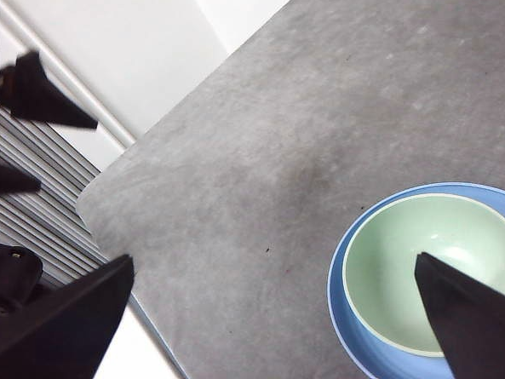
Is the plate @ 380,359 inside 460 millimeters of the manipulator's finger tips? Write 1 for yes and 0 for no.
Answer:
1
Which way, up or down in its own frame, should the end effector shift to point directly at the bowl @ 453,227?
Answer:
Down.
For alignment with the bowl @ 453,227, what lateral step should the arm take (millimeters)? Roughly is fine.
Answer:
Right: 156 millimeters.
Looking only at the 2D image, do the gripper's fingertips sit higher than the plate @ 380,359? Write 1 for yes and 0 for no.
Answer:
1.
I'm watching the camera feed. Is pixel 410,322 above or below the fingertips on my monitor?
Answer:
Below.
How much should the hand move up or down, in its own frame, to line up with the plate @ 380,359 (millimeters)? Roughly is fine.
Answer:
Down: 184 millimeters.
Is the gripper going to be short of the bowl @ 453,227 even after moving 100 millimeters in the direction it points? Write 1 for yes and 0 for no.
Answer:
1
